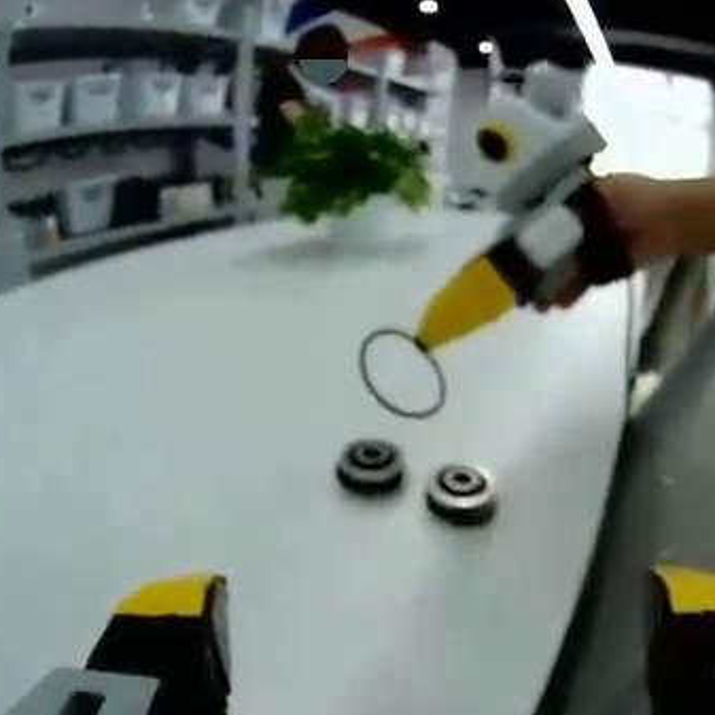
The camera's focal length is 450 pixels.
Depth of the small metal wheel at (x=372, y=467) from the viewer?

27.4 centimeters.

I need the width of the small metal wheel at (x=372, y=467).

4.2 centimeters.

